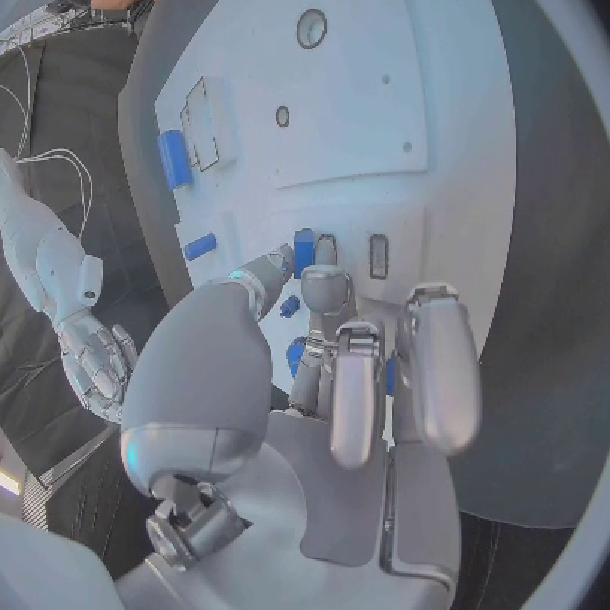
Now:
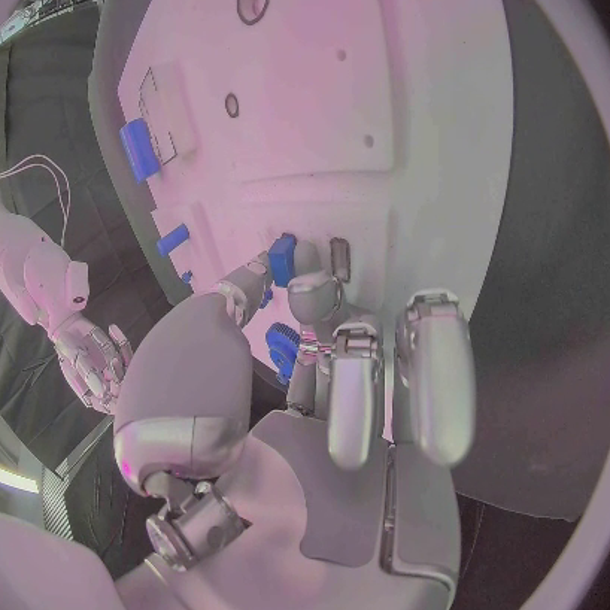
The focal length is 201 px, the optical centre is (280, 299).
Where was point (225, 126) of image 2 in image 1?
[273, 135]
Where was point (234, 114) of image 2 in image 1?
[284, 123]
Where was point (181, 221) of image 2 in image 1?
[209, 230]
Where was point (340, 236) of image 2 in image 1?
[380, 233]
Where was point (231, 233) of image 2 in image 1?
[263, 242]
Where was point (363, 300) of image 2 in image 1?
[397, 297]
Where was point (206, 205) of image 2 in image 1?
[239, 214]
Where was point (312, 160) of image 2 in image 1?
[356, 164]
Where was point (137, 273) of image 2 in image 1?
[146, 295]
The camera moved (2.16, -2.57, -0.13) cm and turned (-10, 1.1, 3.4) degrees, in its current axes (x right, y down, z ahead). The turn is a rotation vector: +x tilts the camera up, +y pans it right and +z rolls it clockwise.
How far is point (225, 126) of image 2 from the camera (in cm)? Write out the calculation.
Same point in image 1: (273, 135)
Lens distortion: too large to triangulate
Depth by eye ≈ 11.2 cm
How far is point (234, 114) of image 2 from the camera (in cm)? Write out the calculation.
Same point in image 1: (284, 123)
Lens distortion: too large to triangulate
Depth by eye ≈ 10.2 cm
